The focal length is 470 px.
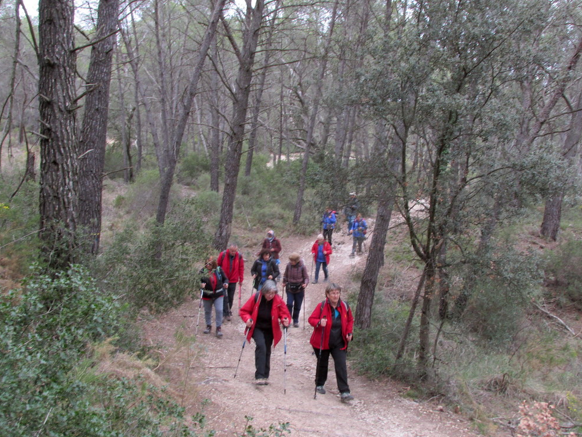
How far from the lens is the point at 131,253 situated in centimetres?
790

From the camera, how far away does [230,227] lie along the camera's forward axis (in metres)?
13.9

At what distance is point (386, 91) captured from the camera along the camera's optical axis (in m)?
7.33

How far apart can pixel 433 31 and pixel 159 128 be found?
41.8 metres

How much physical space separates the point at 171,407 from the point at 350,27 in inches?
733

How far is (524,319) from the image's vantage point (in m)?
13.1

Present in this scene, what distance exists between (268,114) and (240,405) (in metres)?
32.4

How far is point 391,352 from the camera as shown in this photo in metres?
8.83

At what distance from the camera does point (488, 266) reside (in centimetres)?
715

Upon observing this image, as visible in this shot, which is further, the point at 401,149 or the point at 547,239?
the point at 547,239

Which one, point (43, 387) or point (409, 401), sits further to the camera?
point (409, 401)

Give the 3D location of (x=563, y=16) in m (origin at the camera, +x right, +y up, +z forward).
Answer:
(7.05, 5.22, 12.03)

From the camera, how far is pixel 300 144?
26800 millimetres

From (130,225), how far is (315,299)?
633 cm

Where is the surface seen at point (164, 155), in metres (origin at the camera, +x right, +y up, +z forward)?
(-6.06, 3.04, 22.38)

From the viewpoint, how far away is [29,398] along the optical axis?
314 centimetres

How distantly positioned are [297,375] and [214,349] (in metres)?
1.65

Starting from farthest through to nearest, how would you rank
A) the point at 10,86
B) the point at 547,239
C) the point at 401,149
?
the point at 547,239, the point at 401,149, the point at 10,86

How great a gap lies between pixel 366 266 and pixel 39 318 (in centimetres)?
716

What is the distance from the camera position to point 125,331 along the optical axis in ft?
21.5

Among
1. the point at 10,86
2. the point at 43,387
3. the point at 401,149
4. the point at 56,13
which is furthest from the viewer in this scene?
the point at 401,149

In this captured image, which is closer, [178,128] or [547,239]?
[178,128]

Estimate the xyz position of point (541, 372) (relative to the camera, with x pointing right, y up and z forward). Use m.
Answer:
(5.39, -3.30, 10.04)
